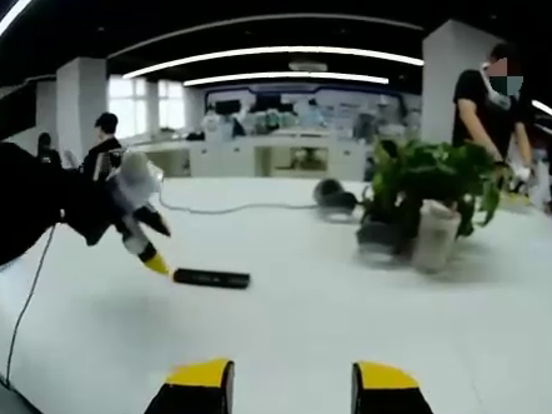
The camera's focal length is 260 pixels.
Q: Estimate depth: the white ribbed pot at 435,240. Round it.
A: 0.44 meters.
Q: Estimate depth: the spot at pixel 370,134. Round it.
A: 3.11 meters.
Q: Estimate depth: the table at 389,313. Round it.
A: 0.37 meters.
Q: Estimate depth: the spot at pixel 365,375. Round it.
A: 0.08 meters.
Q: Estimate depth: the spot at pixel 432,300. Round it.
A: 0.38 meters.
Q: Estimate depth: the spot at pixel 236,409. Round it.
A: 0.22 meters.
